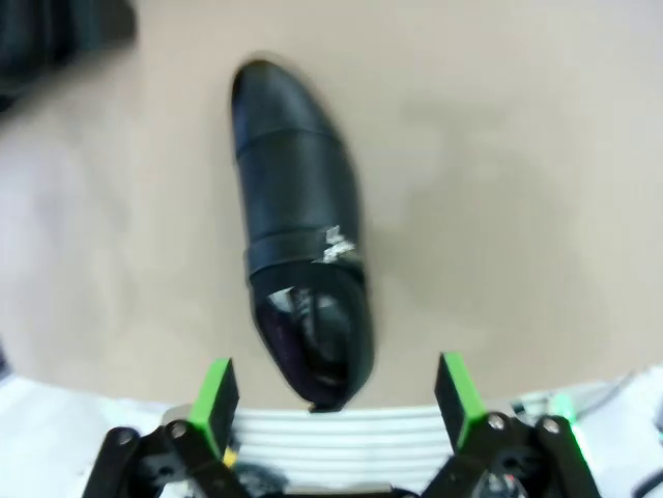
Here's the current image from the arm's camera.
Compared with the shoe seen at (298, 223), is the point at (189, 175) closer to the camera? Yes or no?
No
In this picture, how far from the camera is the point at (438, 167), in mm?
Close to 285 mm.
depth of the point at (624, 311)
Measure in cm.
It's 28.7 cm away.
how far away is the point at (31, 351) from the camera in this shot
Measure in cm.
I'd say 45.4 cm.
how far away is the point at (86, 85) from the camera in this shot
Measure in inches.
I'd say 12.2 in.
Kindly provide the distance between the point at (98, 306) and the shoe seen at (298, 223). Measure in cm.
Around 31.0 cm.
